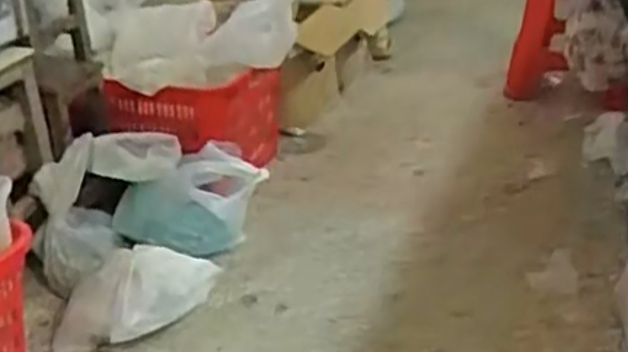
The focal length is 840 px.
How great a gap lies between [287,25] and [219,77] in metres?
0.343

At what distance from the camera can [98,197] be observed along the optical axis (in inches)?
73.02

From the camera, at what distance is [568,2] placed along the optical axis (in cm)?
231.7

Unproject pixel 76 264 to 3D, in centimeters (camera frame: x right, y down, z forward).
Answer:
(-48.6, 18.0, 171.1)

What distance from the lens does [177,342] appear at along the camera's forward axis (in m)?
1.610

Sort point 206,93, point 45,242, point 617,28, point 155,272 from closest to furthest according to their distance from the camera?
1. point 155,272
2. point 45,242
3. point 206,93
4. point 617,28

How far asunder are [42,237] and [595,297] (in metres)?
1.144

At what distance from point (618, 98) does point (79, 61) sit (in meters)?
1.415

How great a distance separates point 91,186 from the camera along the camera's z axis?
1.776m

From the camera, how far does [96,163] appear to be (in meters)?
1.847

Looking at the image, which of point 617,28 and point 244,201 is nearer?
point 244,201

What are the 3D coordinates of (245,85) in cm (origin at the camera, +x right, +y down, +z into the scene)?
(-17.1, -22.7, 208.1)

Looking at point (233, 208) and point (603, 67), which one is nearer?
point (233, 208)

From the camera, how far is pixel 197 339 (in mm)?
1599

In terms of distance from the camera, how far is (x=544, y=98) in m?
2.202

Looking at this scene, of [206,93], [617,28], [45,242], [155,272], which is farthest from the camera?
[617,28]

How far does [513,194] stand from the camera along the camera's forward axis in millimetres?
1927

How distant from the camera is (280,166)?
2.310 meters

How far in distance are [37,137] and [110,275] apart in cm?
41.1

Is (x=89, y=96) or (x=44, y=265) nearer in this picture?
(x=44, y=265)

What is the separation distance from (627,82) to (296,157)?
3.001 feet

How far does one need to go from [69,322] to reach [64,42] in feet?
2.549

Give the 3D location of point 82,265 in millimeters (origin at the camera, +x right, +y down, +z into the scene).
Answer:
(-466, 180, 1680)
